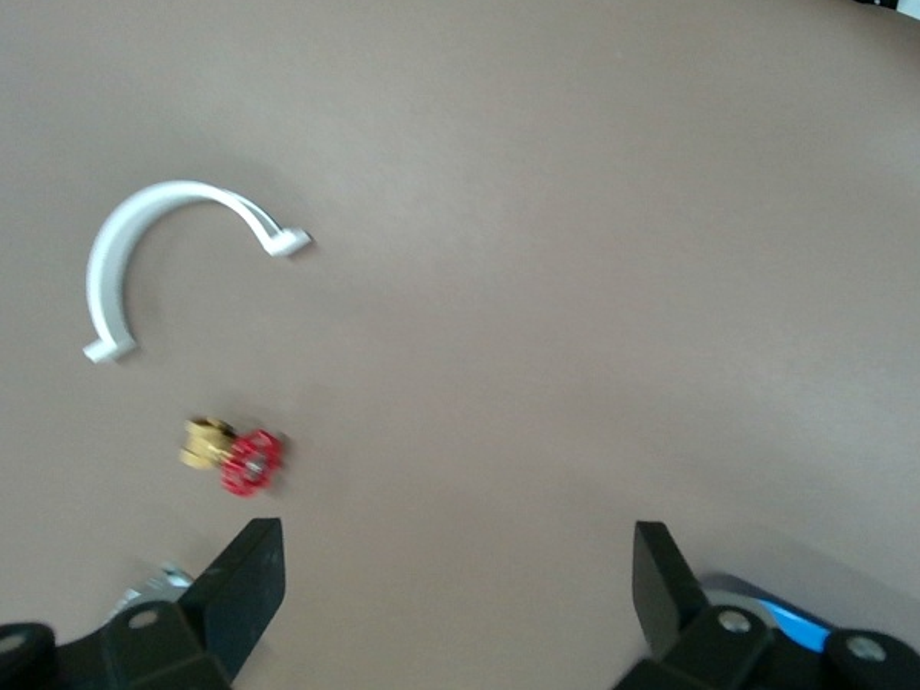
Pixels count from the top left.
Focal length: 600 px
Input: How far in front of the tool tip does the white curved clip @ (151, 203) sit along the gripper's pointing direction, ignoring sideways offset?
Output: roughly 31.2 centimetres
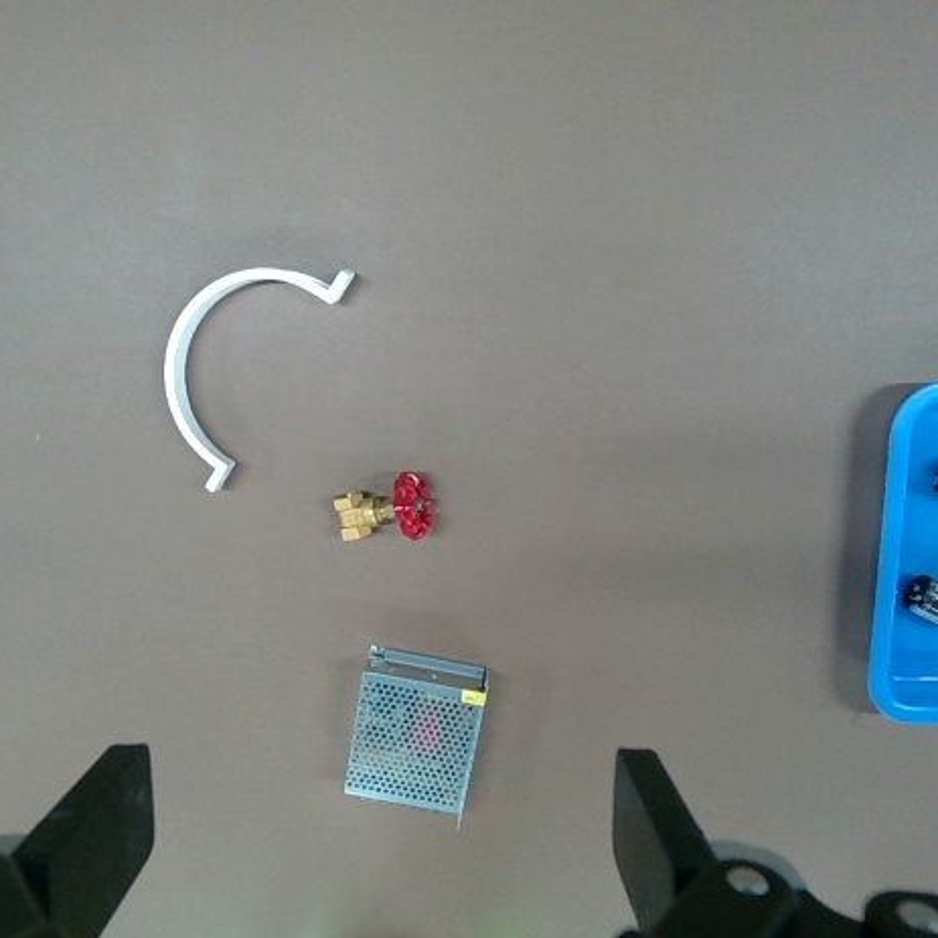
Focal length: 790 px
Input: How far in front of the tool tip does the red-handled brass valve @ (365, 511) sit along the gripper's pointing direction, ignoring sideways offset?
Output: roughly 44.4 centimetres
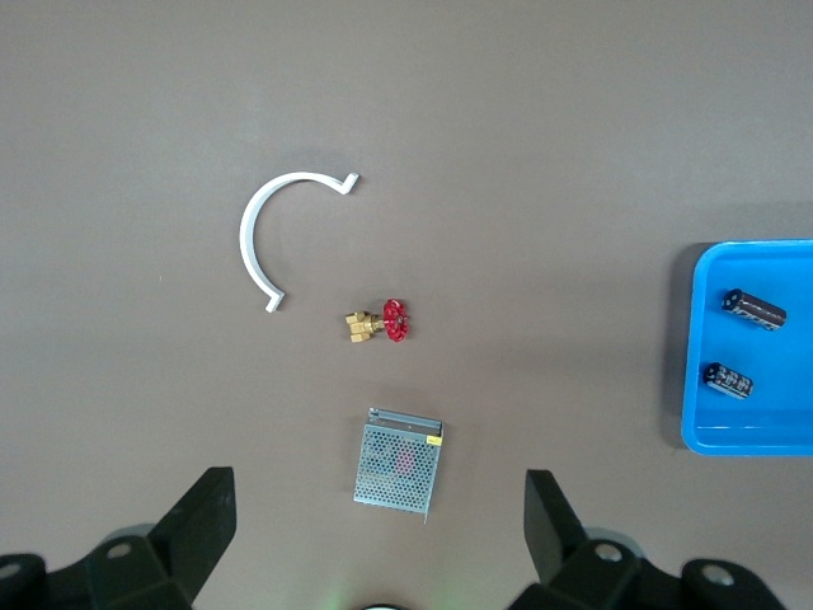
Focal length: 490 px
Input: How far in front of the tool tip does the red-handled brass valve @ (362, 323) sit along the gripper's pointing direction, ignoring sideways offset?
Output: roughly 44.6 centimetres
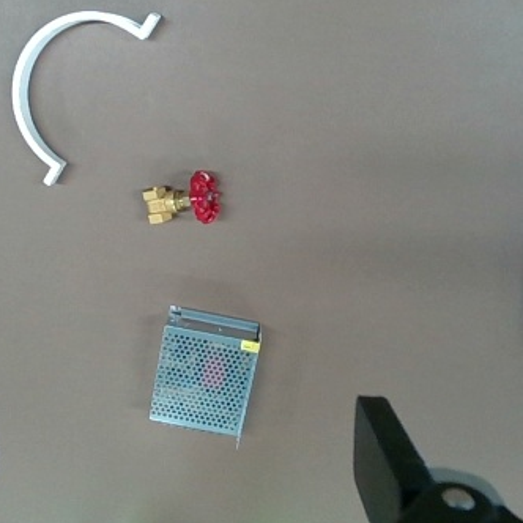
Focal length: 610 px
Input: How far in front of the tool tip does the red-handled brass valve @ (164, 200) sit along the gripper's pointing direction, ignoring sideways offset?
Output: roughly 44.7 centimetres
